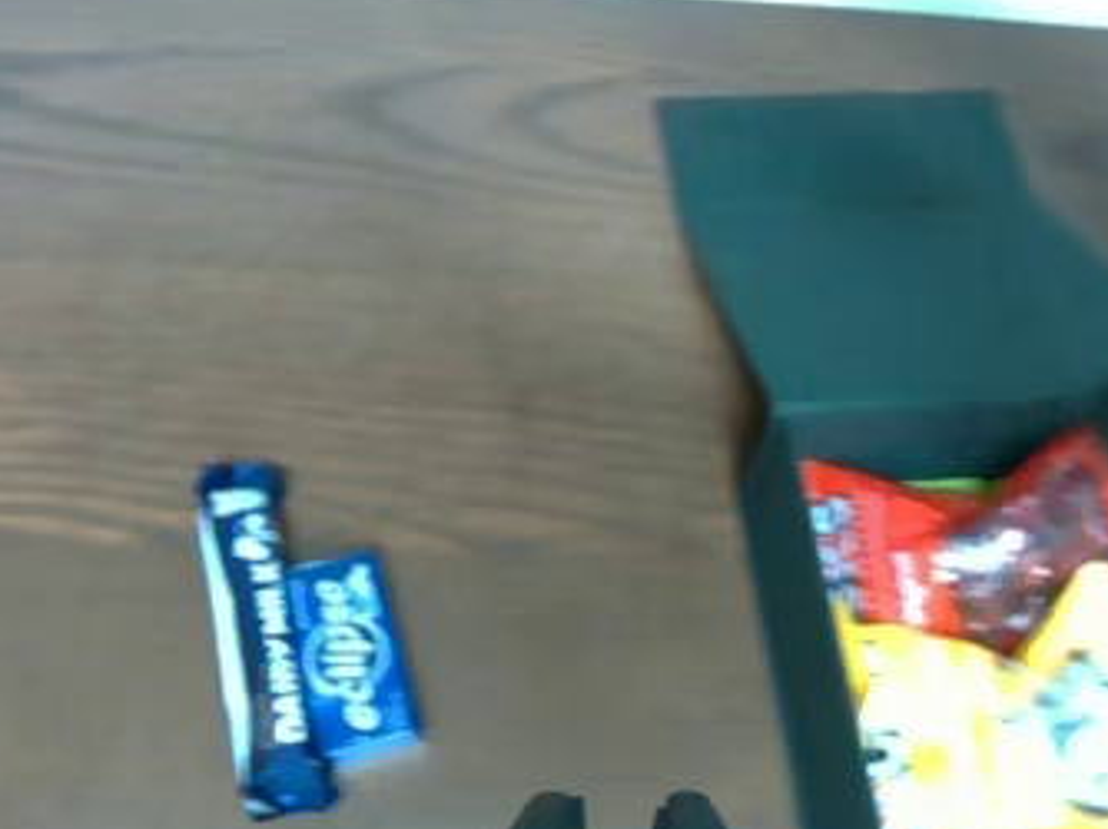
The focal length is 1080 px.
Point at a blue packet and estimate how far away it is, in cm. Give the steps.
Pixel: (363, 714)
Edge pixels: (328, 561), (372, 755)
Span in pixels = √((372 - 328)² + (755 - 561)²) = 199 px
Actual span ≈ 7.9 cm
Distance = focal length · actual span / span in pixels = 1080 · 7.9 / 199 = 42.9 cm
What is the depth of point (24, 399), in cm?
47.5
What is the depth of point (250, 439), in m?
0.478
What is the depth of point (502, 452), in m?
0.488
